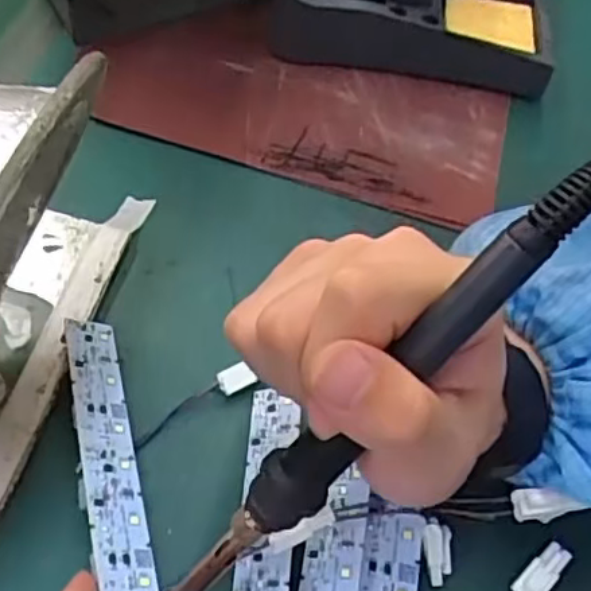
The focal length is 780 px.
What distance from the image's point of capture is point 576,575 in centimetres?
31.9

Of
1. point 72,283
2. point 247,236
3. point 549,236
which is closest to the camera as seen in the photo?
point 549,236

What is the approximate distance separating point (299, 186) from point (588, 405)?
0.206 metres

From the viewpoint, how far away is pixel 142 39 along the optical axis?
0.483 m

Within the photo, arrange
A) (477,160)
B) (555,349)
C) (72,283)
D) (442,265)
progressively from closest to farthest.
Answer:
(442,265) < (555,349) < (72,283) < (477,160)

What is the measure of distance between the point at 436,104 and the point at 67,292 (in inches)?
9.89

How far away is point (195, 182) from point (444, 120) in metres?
0.155

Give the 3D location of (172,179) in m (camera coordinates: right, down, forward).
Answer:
(-0.068, -0.064, 0.425)

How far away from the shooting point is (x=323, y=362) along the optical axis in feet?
0.664

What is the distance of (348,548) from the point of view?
0.308 meters

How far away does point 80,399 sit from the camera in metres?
0.320

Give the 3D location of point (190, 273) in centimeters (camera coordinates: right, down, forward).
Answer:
(-5.4, -1.1, 39.3)

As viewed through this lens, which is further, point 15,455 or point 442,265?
point 15,455

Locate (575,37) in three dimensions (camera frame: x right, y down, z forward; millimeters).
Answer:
(175, -164, 518)

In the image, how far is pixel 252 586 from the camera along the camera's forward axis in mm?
298

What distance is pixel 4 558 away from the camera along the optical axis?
11.77 inches

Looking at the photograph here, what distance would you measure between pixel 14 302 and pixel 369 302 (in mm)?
219

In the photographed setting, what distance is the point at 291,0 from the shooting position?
0.465 m

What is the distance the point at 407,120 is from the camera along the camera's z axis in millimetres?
472

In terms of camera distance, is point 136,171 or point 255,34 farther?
point 255,34

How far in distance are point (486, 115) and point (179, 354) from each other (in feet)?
0.807

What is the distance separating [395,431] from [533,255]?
5.5cm
